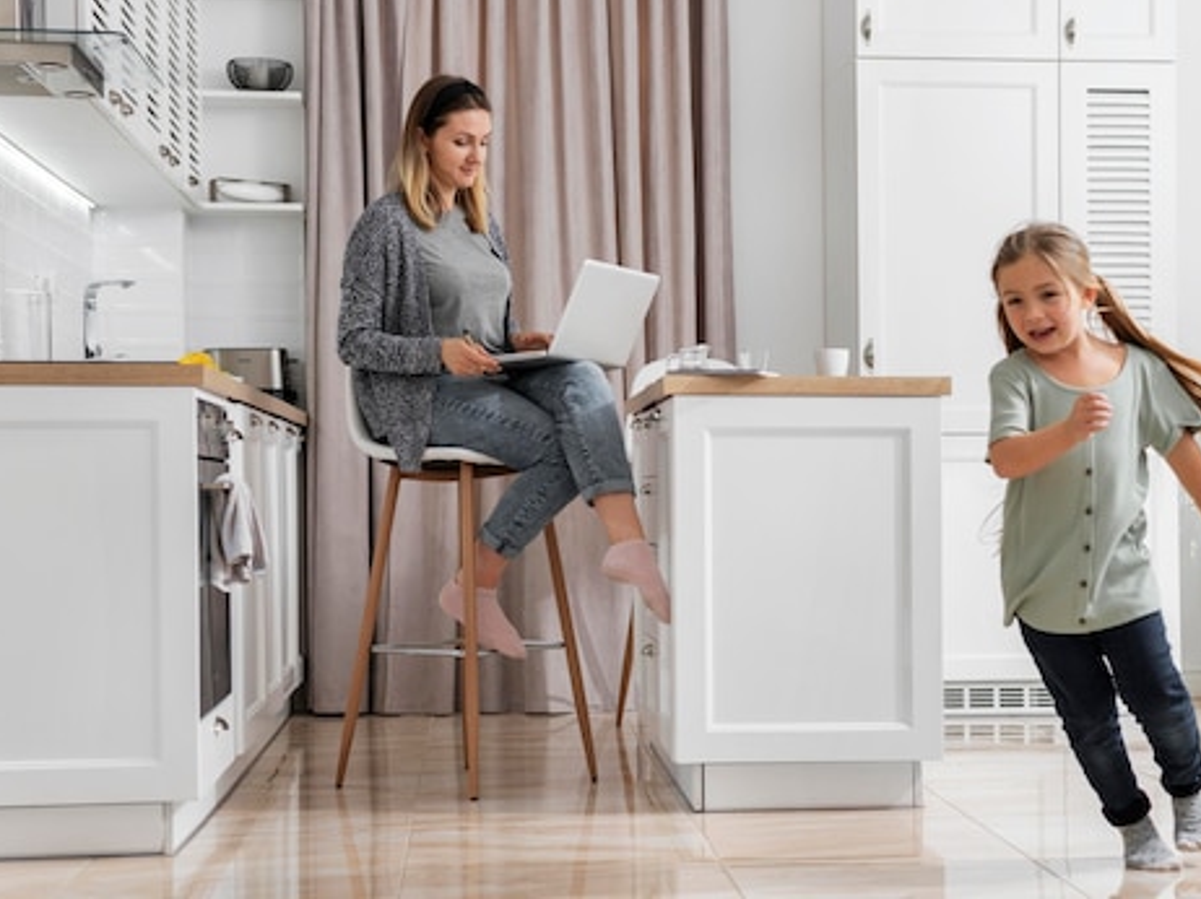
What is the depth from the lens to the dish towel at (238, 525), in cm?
332.2
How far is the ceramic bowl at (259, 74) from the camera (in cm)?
519.5
